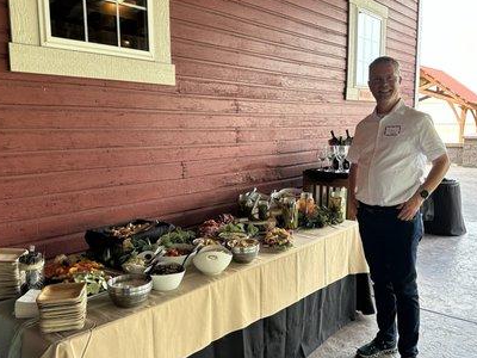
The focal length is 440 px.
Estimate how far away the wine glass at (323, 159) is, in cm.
433.4
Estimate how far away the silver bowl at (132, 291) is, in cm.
184.1
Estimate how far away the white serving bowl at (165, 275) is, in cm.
200.6
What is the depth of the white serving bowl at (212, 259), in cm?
222.7
